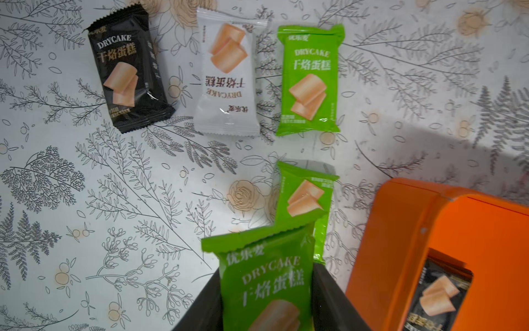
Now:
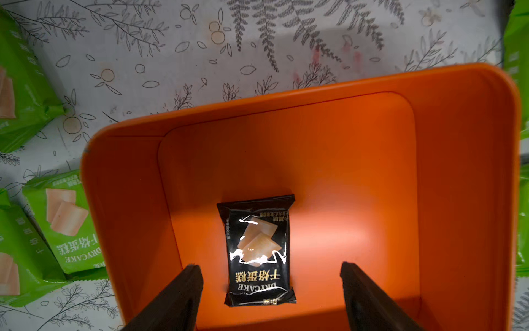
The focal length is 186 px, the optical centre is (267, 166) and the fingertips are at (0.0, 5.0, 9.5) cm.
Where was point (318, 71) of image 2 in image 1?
[521, 188]
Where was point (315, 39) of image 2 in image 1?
[528, 166]
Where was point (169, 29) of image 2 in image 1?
[433, 110]
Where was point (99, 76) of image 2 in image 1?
[366, 115]
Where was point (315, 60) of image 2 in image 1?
[522, 180]
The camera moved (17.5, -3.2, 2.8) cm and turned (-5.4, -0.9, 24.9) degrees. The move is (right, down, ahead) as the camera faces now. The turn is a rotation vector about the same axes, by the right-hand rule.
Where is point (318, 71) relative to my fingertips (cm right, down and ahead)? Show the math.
In image 1: (521, 188)
Lens distortion: small
Without the rotation = (521, 188) rotated by (5.4, 0.9, -24.9) degrees = (516, 57)
Disparity in x = 516 - 318 = 198 px
Pixels from centre = 516 - 267 = 249 px
Depth = (focal length * move right - pixels from centre * move ahead) / disparity = (186 * 17.5 - 249 * 2.8) / 198 = (3255 - 697.2) / 198 = 2557.8 / 198 = 12.9 cm
Right of the camera: about 3.5 cm
Down from the camera: about -6.2 cm
From the fingertips = (right, down, depth) - fingertips = (3.5, -6.2, 12.9) - (0.0, 5.0, 9.5) = (3.5, -11.2, 3.4) cm
Between the fingers? no
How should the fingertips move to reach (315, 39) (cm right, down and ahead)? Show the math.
In image 1: (528, 166)
Lens distortion: small
Without the rotation = (528, 166) rotated by (5.4, 0.9, -24.9) degrees = (516, 32)
Disparity in x = 516 - 315 = 201 px
Pixels from centre = 516 - 267 = 249 px
Depth = (focal length * move right - pixels from centre * move ahead) / disparity = (186 * 17.5 - 249 * 2.8) / 201 = (3255 - 697.2) / 201 = 2557.8 / 201 = 12.7 cm
Right of the camera: about 3.3 cm
Down from the camera: about -8.1 cm
From the fingertips = (right, down, depth) - fingertips = (3.3, -8.1, 12.7) - (0.0, 5.0, 9.5) = (3.3, -13.1, 3.2) cm
Between the fingers? no
